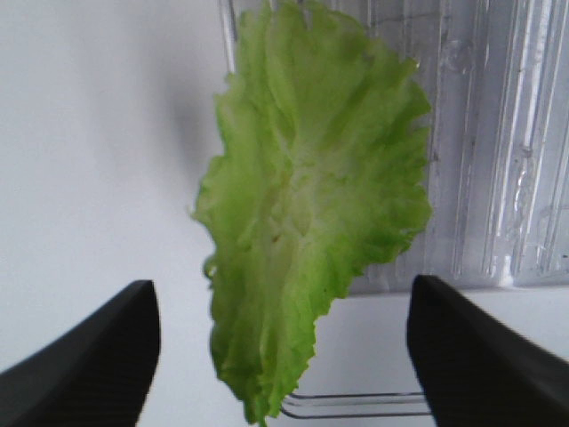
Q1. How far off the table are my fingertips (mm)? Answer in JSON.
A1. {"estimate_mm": 53}

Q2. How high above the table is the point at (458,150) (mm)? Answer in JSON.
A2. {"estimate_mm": 0}

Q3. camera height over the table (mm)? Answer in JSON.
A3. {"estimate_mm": 149}

